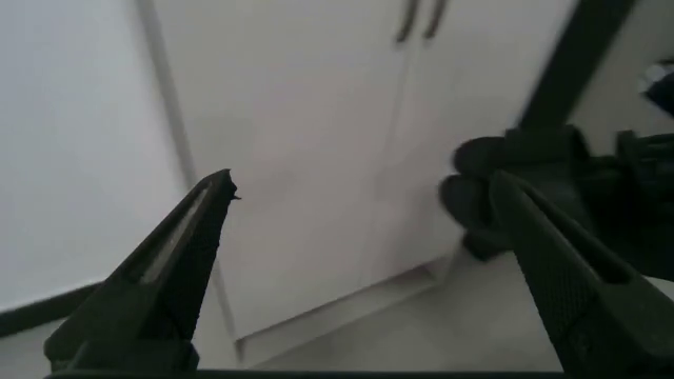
Depth comparison of pixel 336,27 and pixel 43,324: the farther is pixel 43,324.
The camera is separated from pixel 47,118 by 53.3 cm.
Pixel 239,355 appears at a camera distance of 69.9 cm.
Relative to the camera, pixel 302,17 sits at a depth of 32.2 cm.
The distance between the lens and pixel 232,47 is 30.8 cm.
